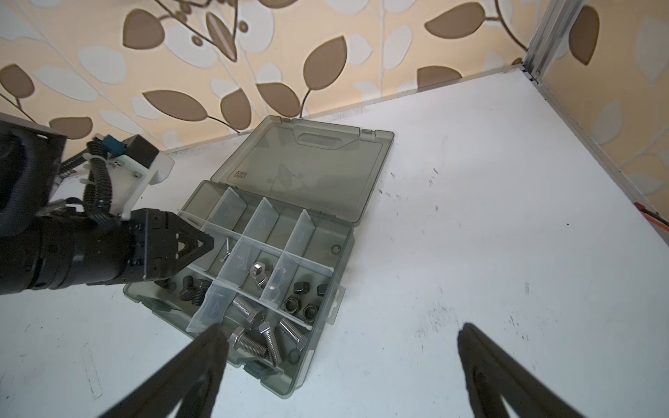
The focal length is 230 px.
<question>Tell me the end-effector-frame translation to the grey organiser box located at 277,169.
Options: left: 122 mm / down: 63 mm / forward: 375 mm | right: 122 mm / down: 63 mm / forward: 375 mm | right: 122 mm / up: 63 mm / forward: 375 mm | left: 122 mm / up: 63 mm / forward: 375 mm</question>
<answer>left: 122 mm / down: 63 mm / forward: 375 mm</answer>
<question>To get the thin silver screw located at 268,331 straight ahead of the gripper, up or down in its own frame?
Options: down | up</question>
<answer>down</answer>
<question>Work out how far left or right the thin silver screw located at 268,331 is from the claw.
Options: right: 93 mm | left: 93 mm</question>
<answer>left: 93 mm</answer>
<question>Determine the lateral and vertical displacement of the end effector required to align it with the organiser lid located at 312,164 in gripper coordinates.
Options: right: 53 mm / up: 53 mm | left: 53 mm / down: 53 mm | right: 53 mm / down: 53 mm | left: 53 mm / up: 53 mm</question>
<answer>left: 53 mm / down: 53 mm</answer>
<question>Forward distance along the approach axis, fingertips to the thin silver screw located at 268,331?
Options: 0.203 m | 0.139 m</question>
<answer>0.139 m</answer>
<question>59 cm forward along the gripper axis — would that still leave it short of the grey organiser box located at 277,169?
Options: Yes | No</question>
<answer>No</answer>
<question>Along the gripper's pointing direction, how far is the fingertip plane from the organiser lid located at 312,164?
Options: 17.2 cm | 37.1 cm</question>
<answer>37.1 cm</answer>
